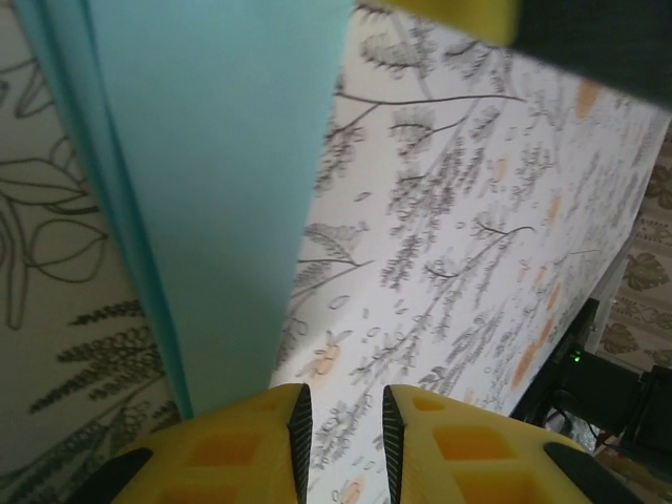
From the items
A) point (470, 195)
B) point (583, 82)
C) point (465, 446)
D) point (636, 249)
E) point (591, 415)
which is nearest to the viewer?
point (465, 446)

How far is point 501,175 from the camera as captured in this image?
15.5cm

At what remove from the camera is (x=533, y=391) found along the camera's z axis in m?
0.36

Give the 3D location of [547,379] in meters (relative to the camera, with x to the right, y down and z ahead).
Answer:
(0.193, 0.118, 0.377)

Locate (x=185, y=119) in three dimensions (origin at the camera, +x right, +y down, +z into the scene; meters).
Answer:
(-0.023, -0.020, 0.061)

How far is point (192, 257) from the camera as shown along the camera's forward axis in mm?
69

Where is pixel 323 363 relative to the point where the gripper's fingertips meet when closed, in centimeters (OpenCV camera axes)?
(-0.6, -0.5, 1.5)

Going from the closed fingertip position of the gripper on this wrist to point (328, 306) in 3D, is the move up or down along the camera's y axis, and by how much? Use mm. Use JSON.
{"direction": "up", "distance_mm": 21}

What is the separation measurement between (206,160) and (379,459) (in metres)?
0.14

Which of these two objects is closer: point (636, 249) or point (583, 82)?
point (583, 82)

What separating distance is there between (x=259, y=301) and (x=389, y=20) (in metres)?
0.06

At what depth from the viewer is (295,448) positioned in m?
0.08

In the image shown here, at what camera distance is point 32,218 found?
51mm

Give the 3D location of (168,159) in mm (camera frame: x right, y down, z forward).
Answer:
(-25, -14, 61)

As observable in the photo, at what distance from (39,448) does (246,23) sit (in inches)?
2.82

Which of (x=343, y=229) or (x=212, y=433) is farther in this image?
(x=343, y=229)

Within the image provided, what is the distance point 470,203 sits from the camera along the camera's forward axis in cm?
14.3

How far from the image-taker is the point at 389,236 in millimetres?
112

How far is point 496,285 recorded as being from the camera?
0.637 ft

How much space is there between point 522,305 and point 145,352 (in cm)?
22.4

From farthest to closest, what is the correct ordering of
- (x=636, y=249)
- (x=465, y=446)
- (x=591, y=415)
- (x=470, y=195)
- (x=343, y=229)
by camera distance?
1. (x=636, y=249)
2. (x=591, y=415)
3. (x=470, y=195)
4. (x=343, y=229)
5. (x=465, y=446)

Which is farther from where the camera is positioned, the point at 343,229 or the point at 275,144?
the point at 343,229

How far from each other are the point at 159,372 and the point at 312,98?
5.7 cm

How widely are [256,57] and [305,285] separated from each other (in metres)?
0.05

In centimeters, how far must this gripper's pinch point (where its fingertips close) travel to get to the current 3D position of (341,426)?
4.0

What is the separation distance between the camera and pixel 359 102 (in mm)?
86

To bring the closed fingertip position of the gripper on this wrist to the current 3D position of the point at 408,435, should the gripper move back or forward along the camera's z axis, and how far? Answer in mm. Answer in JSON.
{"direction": "back", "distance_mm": 23}
